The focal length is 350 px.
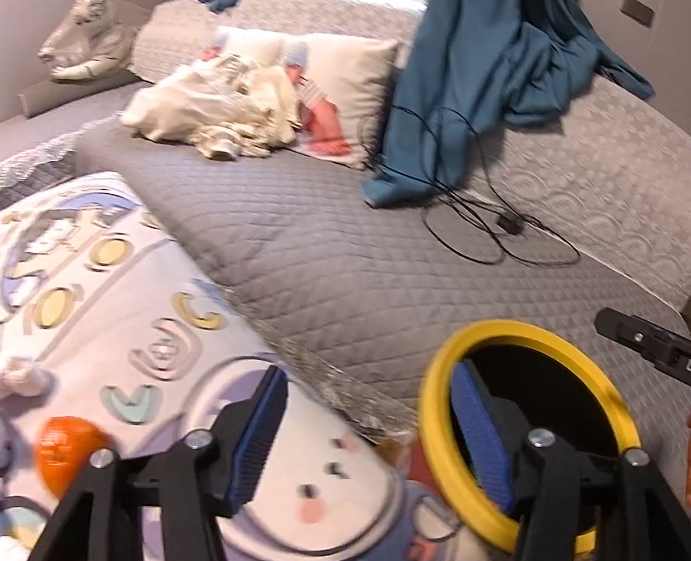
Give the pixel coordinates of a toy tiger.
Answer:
(84, 34)

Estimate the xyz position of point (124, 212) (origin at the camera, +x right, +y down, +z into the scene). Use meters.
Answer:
(-0.283, -0.086, 0.374)

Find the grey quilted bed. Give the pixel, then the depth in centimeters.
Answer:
(368, 261), 57.1 centimeters

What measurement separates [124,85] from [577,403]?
226.8 cm

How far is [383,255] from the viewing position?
0.59 m

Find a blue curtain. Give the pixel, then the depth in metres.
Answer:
(458, 68), 0.765 metres

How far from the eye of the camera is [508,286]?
600mm

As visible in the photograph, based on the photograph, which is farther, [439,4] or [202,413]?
[439,4]

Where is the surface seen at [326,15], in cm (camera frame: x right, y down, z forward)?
(-8.2, -91.6, 95.2)

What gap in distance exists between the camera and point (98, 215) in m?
0.35

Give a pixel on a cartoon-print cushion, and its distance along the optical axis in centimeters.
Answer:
(84,307), 25.3 centimeters

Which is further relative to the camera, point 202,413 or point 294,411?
point 294,411

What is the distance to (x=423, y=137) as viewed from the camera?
2.753 feet

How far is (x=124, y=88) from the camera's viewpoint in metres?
1.37

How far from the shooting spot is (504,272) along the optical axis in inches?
24.84

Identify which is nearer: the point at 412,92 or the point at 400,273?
the point at 400,273

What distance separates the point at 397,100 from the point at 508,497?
0.94 m

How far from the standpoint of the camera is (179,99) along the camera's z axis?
76.4cm

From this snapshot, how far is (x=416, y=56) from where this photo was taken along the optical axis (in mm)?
774

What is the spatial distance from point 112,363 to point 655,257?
1116 millimetres

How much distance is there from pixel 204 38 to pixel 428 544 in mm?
1755
